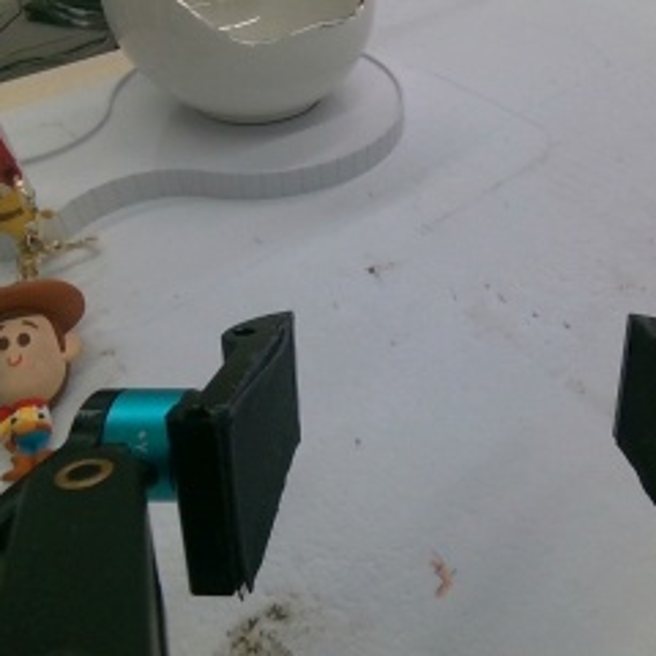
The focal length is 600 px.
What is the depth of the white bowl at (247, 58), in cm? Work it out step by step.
Physical span: about 10.7 cm
Opposite edges: (135, 61), (353, 61)
Span in the image = 353 - 135 = 218 px
Distance from the camera = focal length * physical span / span in the image = 600 * 10.7 / 218 = 29.4 cm
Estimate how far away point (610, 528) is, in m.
0.194
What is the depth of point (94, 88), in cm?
35.4
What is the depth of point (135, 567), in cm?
5.3
